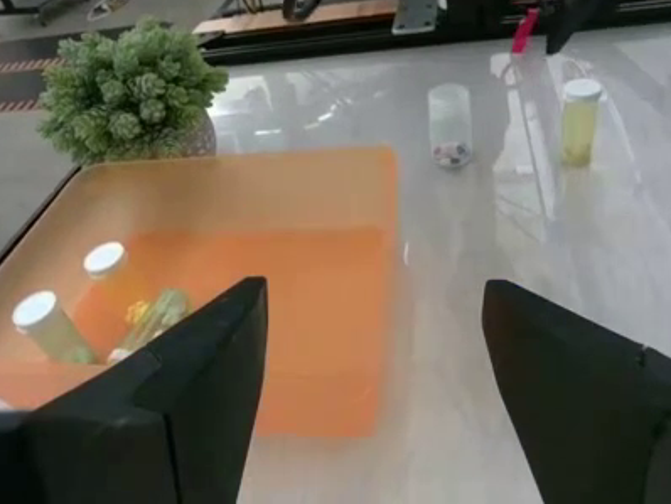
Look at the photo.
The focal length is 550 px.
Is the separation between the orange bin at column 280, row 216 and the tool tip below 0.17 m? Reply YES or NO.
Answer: NO.
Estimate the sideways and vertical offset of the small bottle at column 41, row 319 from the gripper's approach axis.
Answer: Left: 0.178 m, then down: 0.115 m.
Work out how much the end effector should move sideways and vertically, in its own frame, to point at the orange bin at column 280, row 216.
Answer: Left: 0.048 m, then down: 0.096 m.
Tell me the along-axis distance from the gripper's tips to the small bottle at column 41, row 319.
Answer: Approximately 0.178 m.
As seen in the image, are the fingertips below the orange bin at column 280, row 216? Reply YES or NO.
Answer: YES.
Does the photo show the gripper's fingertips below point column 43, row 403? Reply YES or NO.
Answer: NO.
